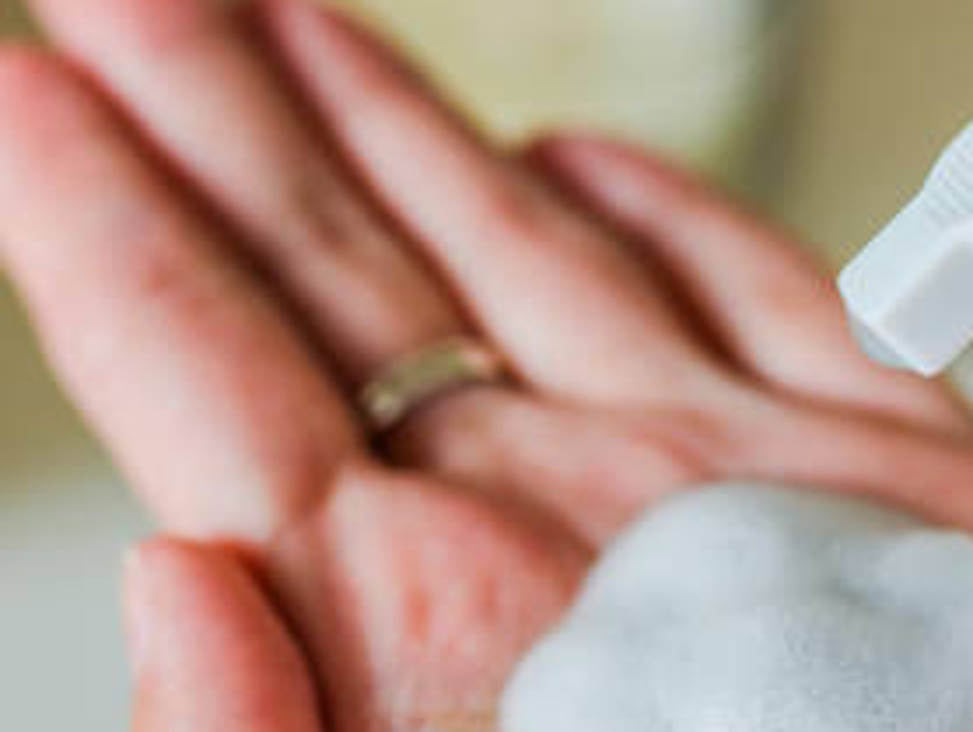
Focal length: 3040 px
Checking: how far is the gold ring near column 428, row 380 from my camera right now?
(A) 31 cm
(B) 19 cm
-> A
